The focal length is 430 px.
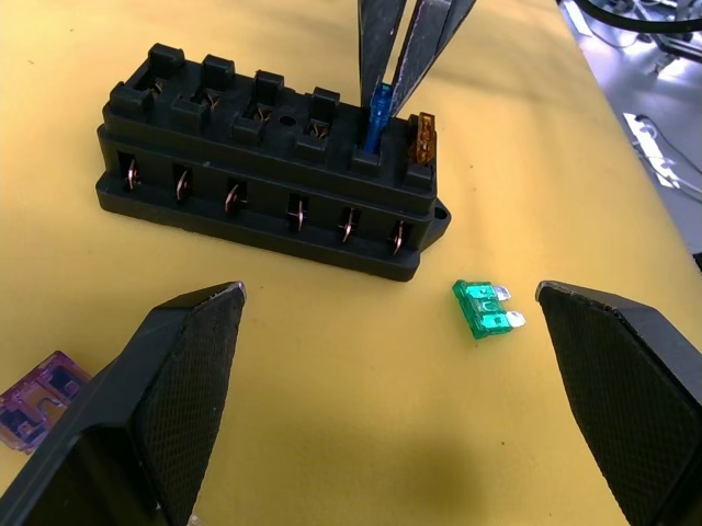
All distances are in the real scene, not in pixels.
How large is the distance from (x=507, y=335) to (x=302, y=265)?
66 mm

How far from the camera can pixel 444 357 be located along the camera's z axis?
12.0cm

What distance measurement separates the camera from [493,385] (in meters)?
0.116

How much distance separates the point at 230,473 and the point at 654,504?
7.5 cm

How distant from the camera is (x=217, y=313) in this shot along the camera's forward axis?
8.6 cm

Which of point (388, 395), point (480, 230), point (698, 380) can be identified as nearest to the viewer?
point (698, 380)

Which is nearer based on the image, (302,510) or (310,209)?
(302,510)

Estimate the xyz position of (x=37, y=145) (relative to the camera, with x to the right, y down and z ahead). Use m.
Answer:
(-0.101, -0.036, 0.136)

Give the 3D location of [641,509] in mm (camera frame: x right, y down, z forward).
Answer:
(46, 40, 67)

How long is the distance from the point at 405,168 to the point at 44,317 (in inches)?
3.97

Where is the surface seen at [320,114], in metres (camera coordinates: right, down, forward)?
(-0.010, -0.045, 0.134)

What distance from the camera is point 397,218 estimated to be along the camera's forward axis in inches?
4.99

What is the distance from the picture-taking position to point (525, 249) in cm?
15.3

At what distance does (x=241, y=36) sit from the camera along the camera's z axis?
0.196m

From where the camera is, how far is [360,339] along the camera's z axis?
118mm

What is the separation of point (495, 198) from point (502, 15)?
0.187 m

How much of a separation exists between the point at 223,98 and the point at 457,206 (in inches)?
3.51

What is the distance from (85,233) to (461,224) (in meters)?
0.120

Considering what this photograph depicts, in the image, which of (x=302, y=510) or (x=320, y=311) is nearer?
(x=302, y=510)

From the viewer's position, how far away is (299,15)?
220mm

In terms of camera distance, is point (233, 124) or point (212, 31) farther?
point (212, 31)

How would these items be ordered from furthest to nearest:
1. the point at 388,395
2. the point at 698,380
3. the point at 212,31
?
the point at 212,31
the point at 388,395
the point at 698,380

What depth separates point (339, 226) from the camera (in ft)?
0.427
